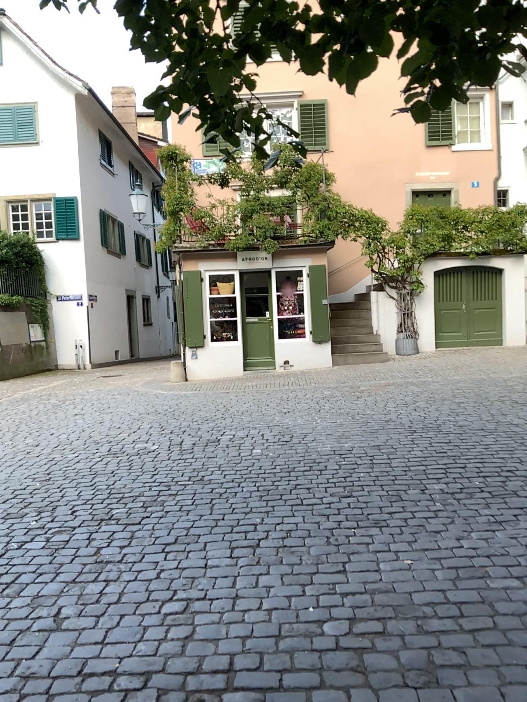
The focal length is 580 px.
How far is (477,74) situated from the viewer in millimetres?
2383

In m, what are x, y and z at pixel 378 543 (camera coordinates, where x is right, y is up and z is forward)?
(0.71, -1.21, 3.65)

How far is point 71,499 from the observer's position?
4.88 m

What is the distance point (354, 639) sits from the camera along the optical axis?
104 inches

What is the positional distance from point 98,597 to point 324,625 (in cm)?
124

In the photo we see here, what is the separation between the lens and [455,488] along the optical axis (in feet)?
14.7

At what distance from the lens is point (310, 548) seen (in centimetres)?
363

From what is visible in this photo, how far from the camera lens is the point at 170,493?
193 inches

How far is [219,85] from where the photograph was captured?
87.9 inches

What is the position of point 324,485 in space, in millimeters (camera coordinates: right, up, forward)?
(490, -1128, 4816)

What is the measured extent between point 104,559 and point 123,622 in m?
0.82

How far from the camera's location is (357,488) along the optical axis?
469 centimetres

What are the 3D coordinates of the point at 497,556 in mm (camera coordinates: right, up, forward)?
(1336, -1196, 3354)

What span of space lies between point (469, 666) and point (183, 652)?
48.2 inches

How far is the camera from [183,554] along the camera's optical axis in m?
3.66
